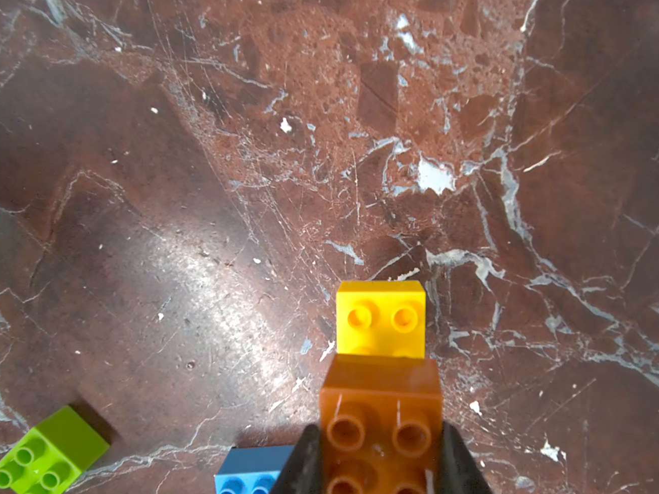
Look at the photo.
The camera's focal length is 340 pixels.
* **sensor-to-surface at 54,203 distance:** 194 millimetres.
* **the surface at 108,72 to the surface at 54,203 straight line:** 68 millimetres.
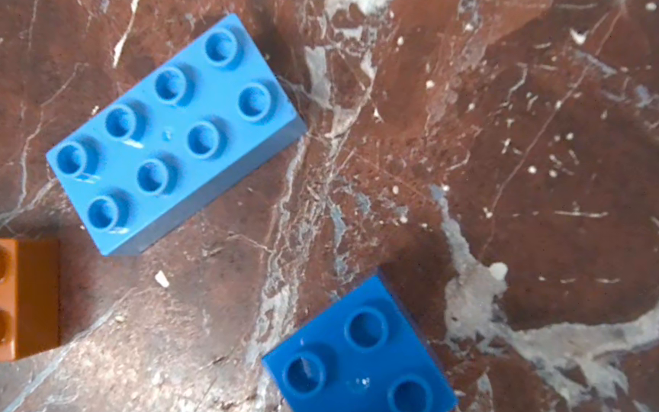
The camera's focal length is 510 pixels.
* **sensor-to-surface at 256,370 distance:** 152 millimetres.
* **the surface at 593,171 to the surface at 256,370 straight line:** 111 millimetres.
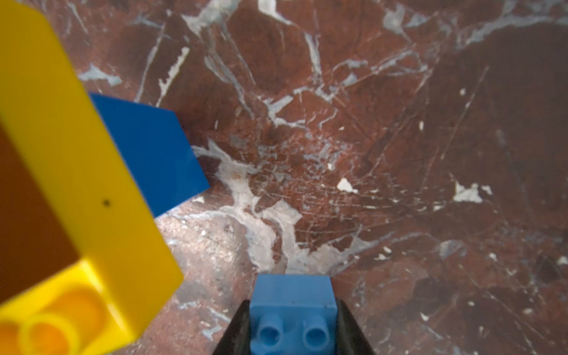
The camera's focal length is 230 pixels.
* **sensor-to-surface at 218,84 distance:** 89 millimetres.
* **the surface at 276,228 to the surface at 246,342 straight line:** 39 millimetres.
